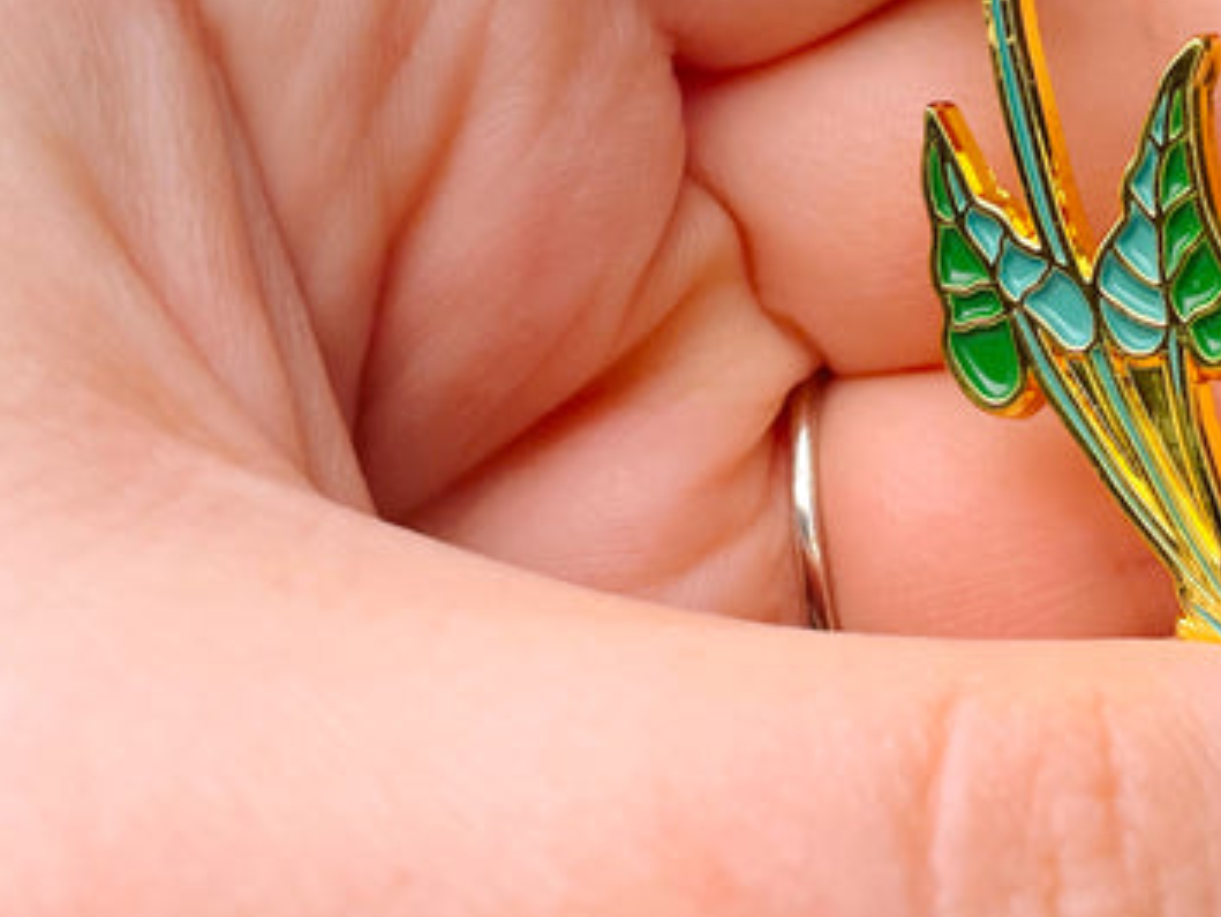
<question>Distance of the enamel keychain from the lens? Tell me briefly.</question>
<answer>It's roughly 7 in from the lens.</answer>
